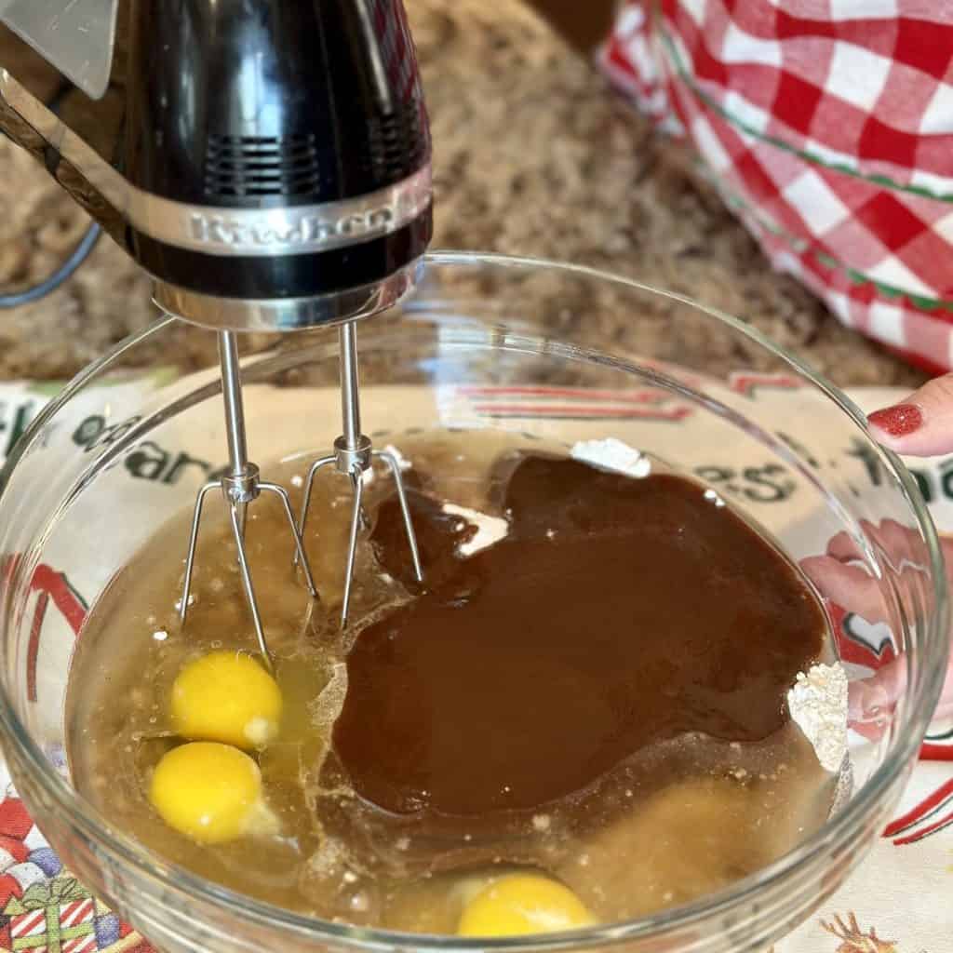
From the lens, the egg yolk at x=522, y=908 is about 590 mm away.
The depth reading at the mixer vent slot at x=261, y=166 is 516 mm.
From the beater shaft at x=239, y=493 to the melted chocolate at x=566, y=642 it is 134 mm.
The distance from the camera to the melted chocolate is 675 mm.
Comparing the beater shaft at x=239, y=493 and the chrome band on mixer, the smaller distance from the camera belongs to the chrome band on mixer.
